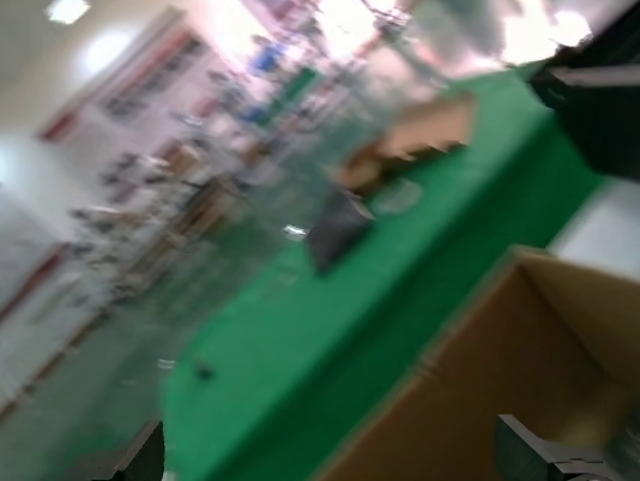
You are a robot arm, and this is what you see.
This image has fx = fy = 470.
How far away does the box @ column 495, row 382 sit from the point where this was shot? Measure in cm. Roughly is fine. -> 36cm
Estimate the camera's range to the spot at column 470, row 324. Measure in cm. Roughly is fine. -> 34cm
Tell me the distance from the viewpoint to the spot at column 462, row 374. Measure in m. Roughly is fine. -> 0.35m
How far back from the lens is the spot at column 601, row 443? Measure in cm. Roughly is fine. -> 37cm
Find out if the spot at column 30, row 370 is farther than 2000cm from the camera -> no
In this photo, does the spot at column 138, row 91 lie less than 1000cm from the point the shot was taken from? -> yes
